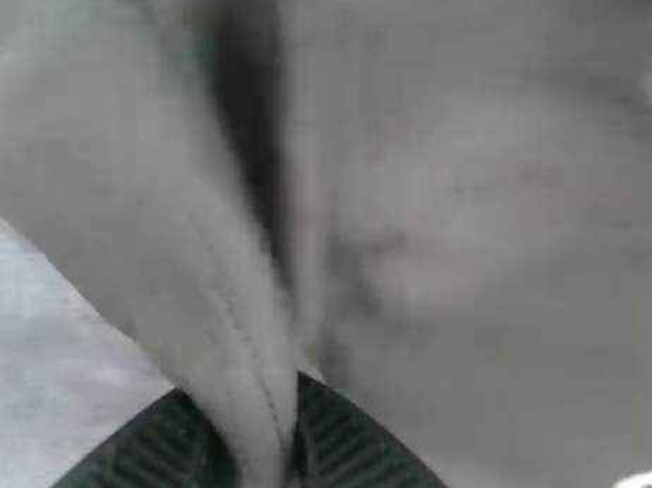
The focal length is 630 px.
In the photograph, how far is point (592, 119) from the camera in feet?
0.408

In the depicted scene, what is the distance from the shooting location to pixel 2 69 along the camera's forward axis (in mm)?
113

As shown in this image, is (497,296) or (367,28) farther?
(497,296)

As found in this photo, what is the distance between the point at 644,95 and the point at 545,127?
1.8cm

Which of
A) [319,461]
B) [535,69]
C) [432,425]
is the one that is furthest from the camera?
[432,425]

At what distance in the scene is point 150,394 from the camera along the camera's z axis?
155mm

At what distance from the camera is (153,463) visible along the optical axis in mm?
96

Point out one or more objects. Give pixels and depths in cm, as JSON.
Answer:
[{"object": "dark shirt", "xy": [448, 219], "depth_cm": 13.2}]

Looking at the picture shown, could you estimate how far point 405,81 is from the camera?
0.121 metres

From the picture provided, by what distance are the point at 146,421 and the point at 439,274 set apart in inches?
2.65

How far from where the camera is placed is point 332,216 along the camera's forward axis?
5.18 inches

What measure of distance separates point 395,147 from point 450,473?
86mm

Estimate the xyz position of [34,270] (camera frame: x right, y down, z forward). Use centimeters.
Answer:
(-6.5, 0.6, 14.0)

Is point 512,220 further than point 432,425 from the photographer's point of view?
No

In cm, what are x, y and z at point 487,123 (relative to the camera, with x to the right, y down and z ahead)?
(3.1, -2.3, 12.4)

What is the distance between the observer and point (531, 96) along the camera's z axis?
122mm

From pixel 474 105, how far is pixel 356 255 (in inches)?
1.50

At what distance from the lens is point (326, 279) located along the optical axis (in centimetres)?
13.8
